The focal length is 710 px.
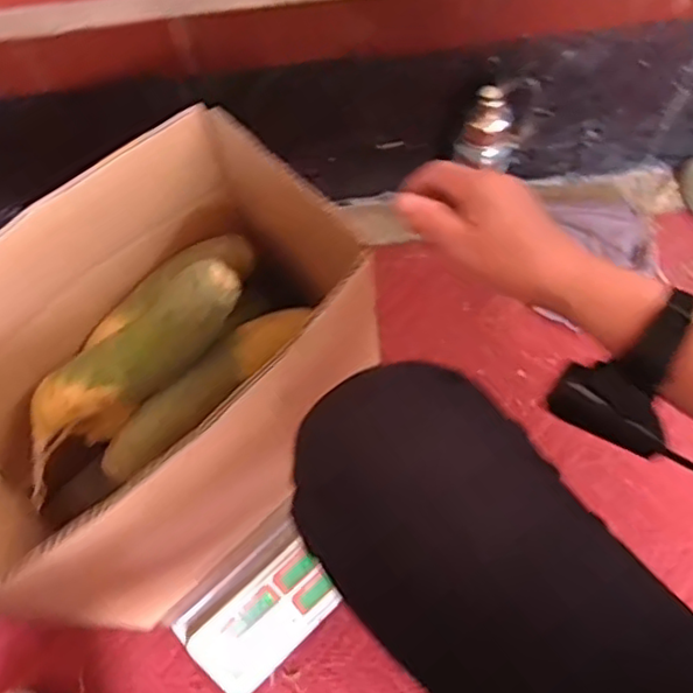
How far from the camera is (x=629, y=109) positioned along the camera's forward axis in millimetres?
910

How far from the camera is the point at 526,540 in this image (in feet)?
1.400

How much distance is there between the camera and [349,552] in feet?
1.471

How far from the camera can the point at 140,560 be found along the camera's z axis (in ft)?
2.104

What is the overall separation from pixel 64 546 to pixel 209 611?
0.224 metres

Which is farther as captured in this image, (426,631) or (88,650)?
(88,650)

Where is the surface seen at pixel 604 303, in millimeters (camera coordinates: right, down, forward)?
(144, -24, 396)

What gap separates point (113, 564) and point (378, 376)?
1.093ft

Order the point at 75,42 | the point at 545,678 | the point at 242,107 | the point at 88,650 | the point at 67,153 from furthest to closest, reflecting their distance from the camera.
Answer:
the point at 67,153 → the point at 242,107 → the point at 88,650 → the point at 75,42 → the point at 545,678

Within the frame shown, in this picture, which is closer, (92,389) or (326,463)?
(326,463)

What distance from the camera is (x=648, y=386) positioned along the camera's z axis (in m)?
0.404

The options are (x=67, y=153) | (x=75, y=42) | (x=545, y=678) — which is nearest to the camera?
(x=545, y=678)

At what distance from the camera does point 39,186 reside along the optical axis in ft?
3.332

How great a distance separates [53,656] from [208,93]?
68.9cm

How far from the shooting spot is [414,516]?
0.441m

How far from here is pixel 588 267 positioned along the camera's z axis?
0.395 metres

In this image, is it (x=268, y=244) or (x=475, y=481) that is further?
(x=268, y=244)

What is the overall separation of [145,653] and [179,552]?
0.715 ft

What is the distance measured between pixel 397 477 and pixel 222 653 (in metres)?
0.428

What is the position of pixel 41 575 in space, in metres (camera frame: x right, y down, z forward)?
(-0.243, 0.182, 0.575)

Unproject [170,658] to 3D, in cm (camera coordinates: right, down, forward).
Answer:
(-19.5, 34.6, 80.4)

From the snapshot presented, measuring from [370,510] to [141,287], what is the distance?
30.6 centimetres

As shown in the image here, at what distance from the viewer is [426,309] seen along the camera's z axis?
3.096 ft
